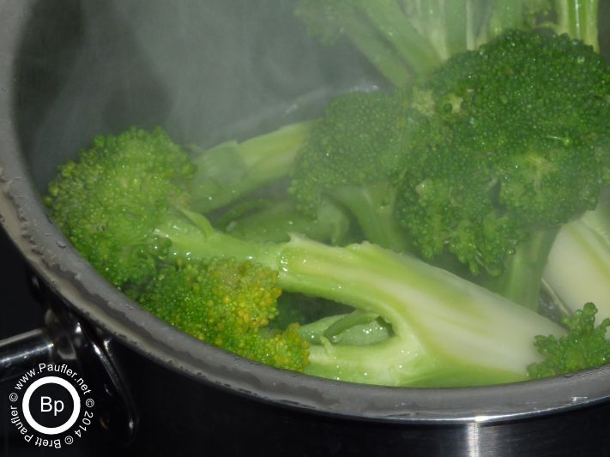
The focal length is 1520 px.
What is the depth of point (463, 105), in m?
0.352
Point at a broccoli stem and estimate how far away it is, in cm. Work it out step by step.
Location: (403, 298)
Endpoints: (163, 226), (537, 360)
Apparent span = sqrt((537 - 163)^2 + (360 - 226)^2) = 397 px
True span: about 8.9 cm
Distance = focal length * true span / apparent span = 1520 * 8.9 / 397 = 34.1 cm
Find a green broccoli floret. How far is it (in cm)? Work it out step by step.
Location: (252, 279)
Endpoints: (50, 194), (523, 369)
Apparent span = sqrt((523 - 50)^2 + (369 - 194)^2) = 504 px
True span: about 11.2 cm
Distance = focal length * true span / apparent span = 1520 * 11.2 / 504 = 33.8 cm
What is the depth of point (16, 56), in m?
0.327
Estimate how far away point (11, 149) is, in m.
0.306
